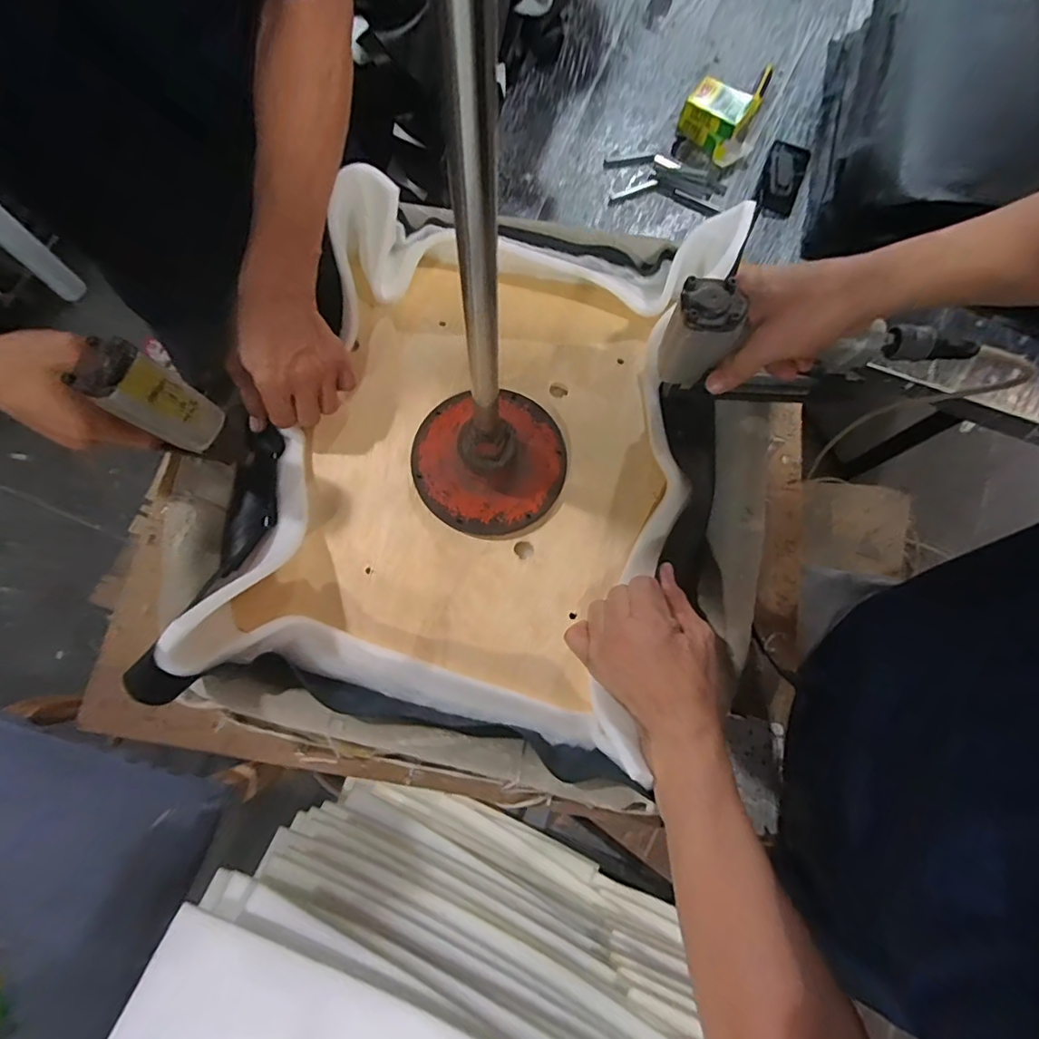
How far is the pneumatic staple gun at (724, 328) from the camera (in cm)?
46.2
